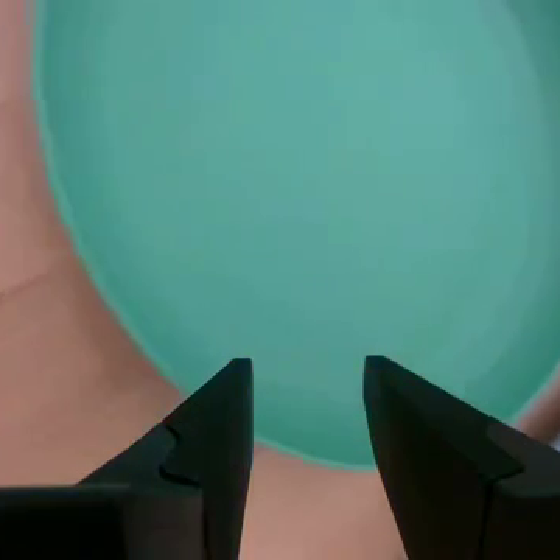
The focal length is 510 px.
Which direction and how far sideways to align the fingertips with the plate seen at (327, 165) (centimeters)?
Answer:
1.8 right
How far ahead of the fingertips, along the approach axis, is the plate seen at (327, 165) (centimeters)? Digits only.
Answer:
11.2
